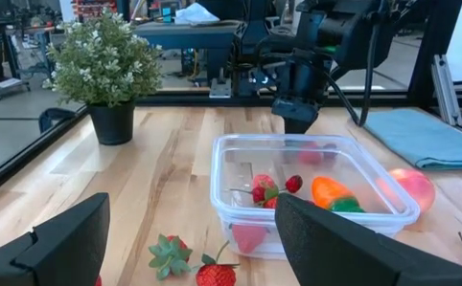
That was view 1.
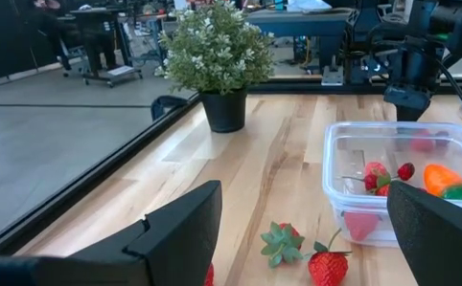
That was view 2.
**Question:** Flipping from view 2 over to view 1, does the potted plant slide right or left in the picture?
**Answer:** left

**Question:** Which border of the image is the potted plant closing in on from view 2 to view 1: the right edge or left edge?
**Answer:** left edge

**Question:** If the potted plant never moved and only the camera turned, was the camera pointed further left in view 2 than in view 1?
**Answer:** yes

